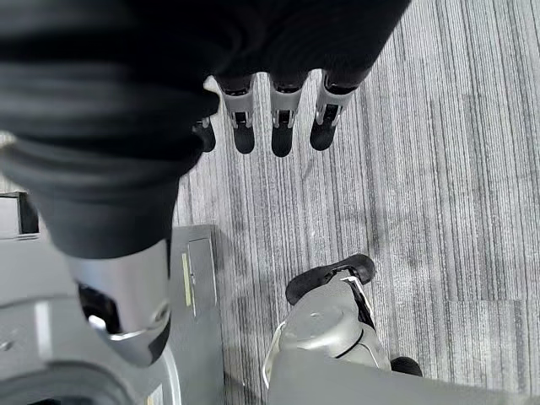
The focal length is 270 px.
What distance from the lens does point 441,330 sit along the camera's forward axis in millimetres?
510

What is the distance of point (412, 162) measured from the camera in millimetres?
525

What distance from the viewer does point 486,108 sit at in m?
0.503

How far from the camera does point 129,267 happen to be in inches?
2.69

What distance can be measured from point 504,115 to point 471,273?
0.305 m

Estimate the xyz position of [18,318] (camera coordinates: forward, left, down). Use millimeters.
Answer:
(226, 203, 89)

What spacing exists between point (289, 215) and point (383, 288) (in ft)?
0.775

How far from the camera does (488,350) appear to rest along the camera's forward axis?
1.623 ft

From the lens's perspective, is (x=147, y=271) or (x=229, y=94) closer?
(x=147, y=271)

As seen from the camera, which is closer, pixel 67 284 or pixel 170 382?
pixel 67 284

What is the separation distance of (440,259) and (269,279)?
1.107 ft

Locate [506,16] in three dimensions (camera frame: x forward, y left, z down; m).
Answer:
(0.498, -0.482, -0.383)

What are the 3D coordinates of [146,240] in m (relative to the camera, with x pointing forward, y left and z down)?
(0.068, 0.028, 0.006)

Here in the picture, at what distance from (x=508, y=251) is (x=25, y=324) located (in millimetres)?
716

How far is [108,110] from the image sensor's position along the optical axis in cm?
4.7

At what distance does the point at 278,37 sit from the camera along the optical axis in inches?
2.65

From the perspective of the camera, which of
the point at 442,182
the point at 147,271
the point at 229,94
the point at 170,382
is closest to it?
the point at 147,271

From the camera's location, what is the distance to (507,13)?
0.498 meters

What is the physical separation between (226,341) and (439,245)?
487mm

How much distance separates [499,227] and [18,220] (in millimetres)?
1012

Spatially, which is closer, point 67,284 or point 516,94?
point 67,284

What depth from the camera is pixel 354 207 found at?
545mm

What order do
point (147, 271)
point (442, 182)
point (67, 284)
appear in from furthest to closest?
point (442, 182) → point (67, 284) → point (147, 271)
